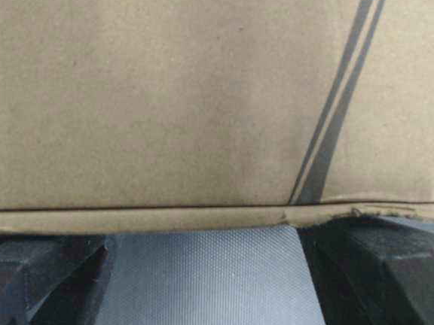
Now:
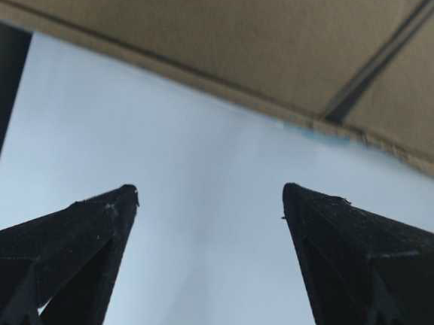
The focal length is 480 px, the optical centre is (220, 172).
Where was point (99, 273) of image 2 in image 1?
on the gripper
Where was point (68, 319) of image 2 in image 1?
on the gripper
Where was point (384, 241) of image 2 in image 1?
on the gripper
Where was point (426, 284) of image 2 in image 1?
on the gripper
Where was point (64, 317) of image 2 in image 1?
on the gripper
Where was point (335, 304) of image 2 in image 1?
on the gripper
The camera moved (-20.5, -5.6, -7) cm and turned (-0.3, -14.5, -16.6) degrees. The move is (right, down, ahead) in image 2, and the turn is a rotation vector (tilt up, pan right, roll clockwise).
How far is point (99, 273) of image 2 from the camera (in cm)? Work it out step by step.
Same point in image 1: it moves with the camera, so can't triangulate
Estimated depth ≈ 13.6 cm
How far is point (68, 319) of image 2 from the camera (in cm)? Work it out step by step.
Same point in image 1: it moves with the camera, so can't triangulate
Estimated depth ≈ 12.4 cm
